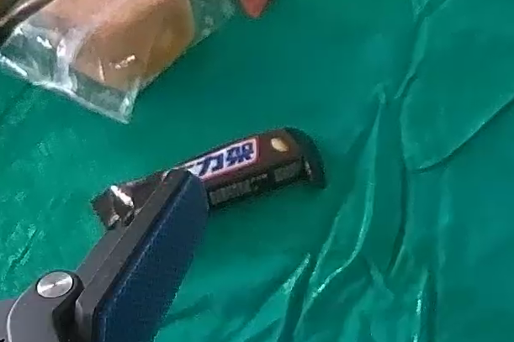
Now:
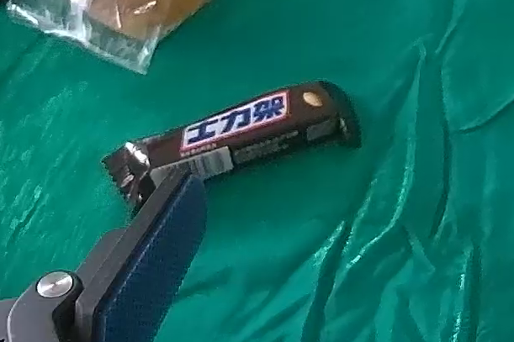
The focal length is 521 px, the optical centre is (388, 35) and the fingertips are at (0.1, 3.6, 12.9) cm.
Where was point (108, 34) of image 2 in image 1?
[92, 85]
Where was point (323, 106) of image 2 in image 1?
[289, 151]
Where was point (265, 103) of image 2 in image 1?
[236, 149]
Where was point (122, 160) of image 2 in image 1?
[108, 201]
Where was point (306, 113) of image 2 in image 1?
[274, 157]
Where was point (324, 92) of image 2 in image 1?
[290, 138]
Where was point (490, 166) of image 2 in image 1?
[445, 201]
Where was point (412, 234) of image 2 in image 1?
[372, 264]
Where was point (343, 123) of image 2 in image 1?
[308, 166]
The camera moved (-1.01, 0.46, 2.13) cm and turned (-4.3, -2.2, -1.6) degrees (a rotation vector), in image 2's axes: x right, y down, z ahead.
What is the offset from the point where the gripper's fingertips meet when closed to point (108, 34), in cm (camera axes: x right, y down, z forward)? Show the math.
Match in image 1: (92, 85)
Lens distortion: too large to triangulate
Depth by eye ≈ 22.8 cm
Right of the camera ≈ -13.6 cm
Down from the camera ≈ -0.1 cm
Offset = (right, down, depth) - fingertips = (-13.6, -0.1, 22.8) - (0.1, 3.6, 12.9) = (-13.7, -3.7, 9.9) cm
If I closed now, would that point be between the fingertips? no
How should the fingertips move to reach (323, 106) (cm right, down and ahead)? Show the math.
Match in image 1: (289, 151)
Lens distortion: too large to triangulate
Depth by eye ≈ 21.5 cm
Right of the camera = (x - centre x) × depth / focal length = (323 - 388) × 21.5 / 521 = -2.7 cm
Down from the camera = (y - centre y) × depth / focal length = (106 - 35) × 21.5 / 521 = 2.9 cm
Offset = (right, down, depth) - fingertips = (-2.7, 2.9, 21.5) - (0.1, 3.6, 12.9) = (-2.8, -0.7, 8.6) cm
If I closed now, would that point be between the fingertips? no
